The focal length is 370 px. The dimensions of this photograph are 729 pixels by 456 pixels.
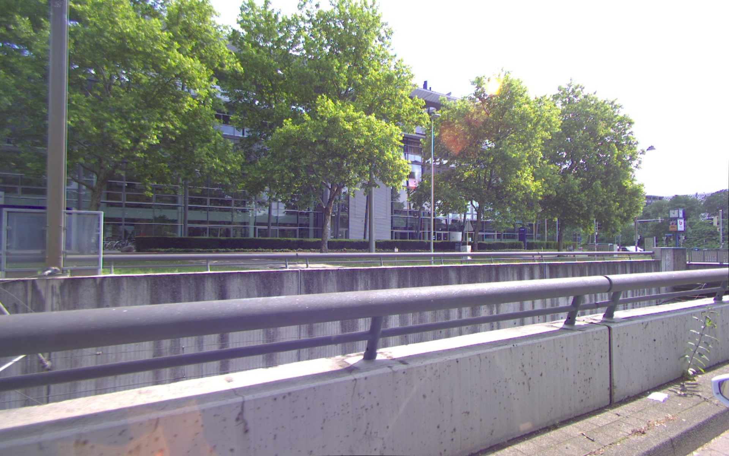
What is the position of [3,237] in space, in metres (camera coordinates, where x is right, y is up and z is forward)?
(-30.74, -0.54, 31.64)

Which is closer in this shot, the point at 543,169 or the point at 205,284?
the point at 205,284

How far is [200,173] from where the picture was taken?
60.4ft

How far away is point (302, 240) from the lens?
33211mm

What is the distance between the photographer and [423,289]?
1198cm

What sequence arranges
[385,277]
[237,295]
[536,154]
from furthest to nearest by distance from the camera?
[536,154] > [385,277] > [237,295]

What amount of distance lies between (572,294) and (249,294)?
13.5 m

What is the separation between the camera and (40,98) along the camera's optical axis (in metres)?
1.52

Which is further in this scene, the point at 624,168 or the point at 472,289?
the point at 624,168

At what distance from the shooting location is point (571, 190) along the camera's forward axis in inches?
1326

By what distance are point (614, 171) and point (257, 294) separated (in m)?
38.1

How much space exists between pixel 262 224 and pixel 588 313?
3556 cm

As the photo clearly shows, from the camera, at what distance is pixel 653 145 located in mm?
27815

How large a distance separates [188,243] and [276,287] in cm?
2302

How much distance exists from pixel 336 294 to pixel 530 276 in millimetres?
8352

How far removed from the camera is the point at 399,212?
54.1m

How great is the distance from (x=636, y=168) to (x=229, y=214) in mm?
45884

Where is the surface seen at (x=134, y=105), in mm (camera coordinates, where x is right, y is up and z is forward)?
(-1059, 547, 1702)

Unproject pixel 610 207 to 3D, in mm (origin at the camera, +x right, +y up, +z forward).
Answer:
(22625, 2051, 34824)

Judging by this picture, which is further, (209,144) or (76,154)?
(209,144)

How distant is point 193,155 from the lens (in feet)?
67.0

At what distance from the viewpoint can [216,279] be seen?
29.2ft

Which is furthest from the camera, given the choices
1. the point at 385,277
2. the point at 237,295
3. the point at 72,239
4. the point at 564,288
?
the point at 564,288
